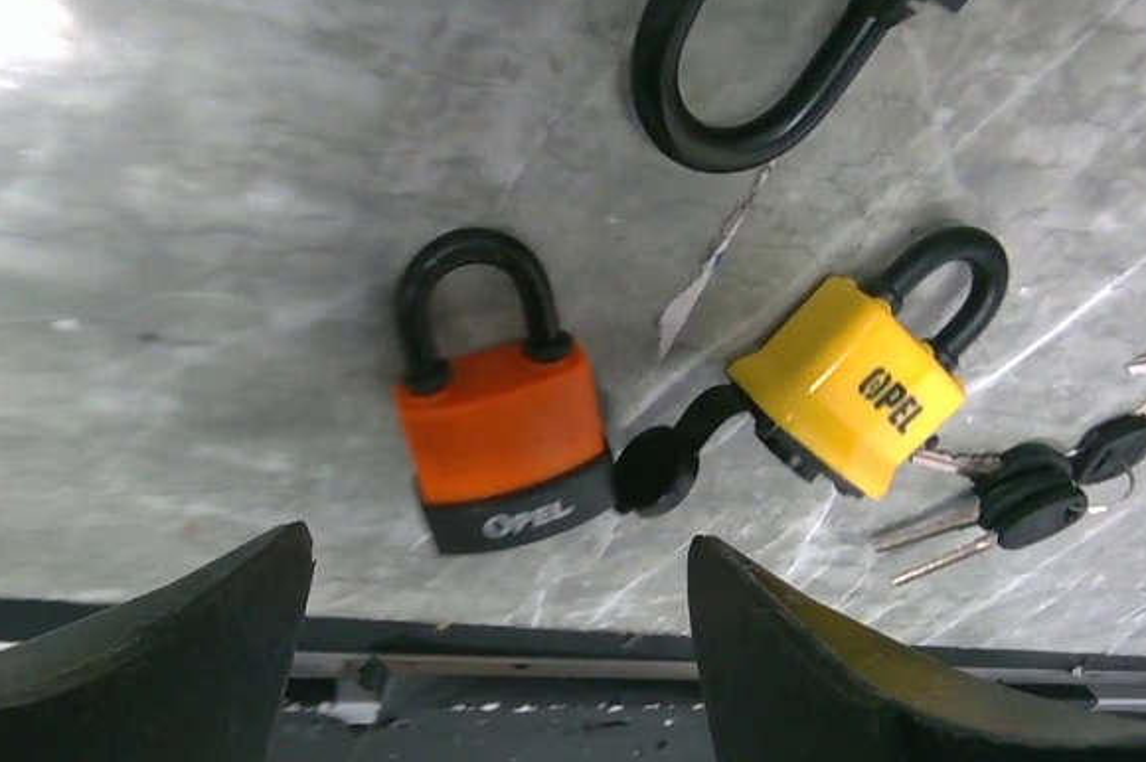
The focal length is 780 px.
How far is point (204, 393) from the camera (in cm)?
16.3
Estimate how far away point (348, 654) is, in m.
0.24
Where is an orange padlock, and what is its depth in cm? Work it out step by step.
Position in the image: (502, 419)
Endpoints: (397, 410), (587, 363)
Apparent span = sqrt((587 - 397)^2 + (410 - 363)^2) = 196 px
Real span ≈ 4.1 cm
Depth = focal length * real span / apparent span = 780 * 4.1 / 196 = 16.3 cm
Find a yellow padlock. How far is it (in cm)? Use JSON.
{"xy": [844, 393], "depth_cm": 17.2}
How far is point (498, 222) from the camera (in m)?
0.15
